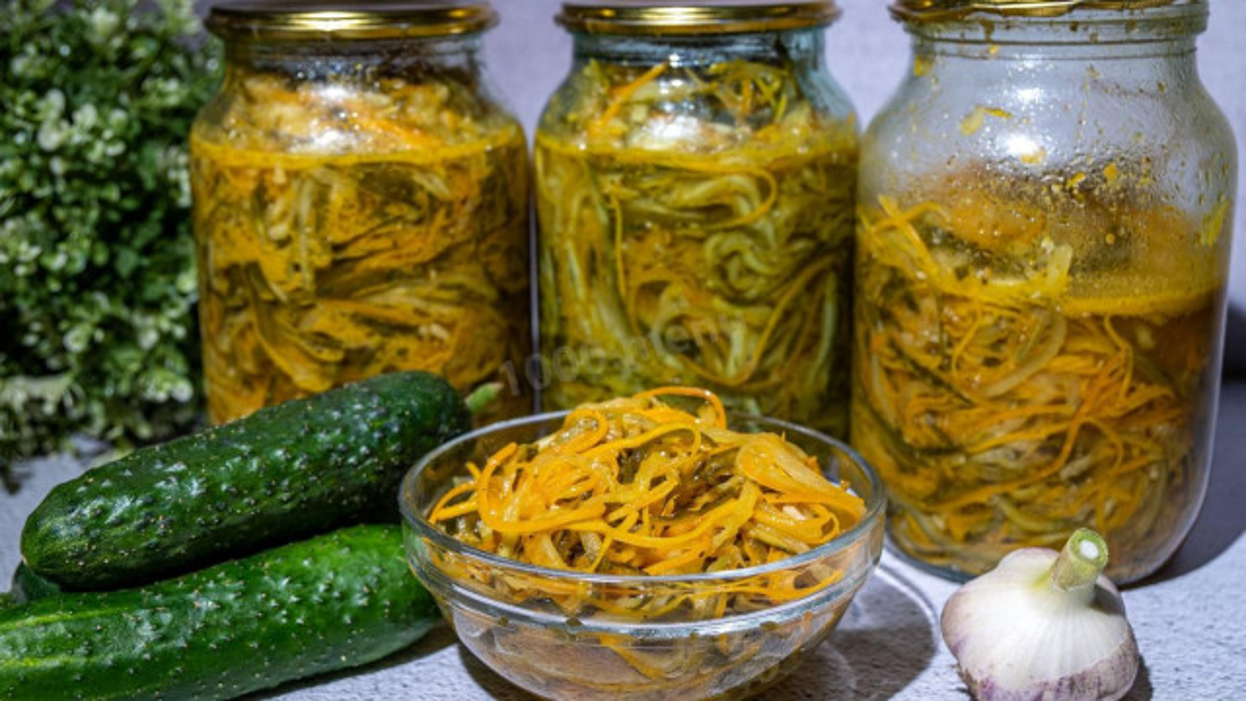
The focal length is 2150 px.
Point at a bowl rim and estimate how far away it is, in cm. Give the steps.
Position in the image: (647, 581)
Opposite edges: (402, 511), (880, 515)
Span in pixels = sqrt((880 - 402)**2 + (515 - 511)**2) = 478 px
True span ~ 12.0 cm
Depth = focal length * true span / span in pixels = 2150 * 12.0 / 478 = 54.0 cm
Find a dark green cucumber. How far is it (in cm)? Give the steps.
Position in the image: (244, 485)
Opposite edges: (26, 559), (466, 407)
Span in pixels = sqrt((466 - 26)**2 + (559 - 407)**2) = 466 px
True span ~ 12.5 cm
Depth = focal length * true span / span in pixels = 2150 * 12.5 / 466 = 57.7 cm
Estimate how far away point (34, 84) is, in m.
0.712
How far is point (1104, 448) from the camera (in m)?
0.587
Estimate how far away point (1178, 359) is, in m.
0.588
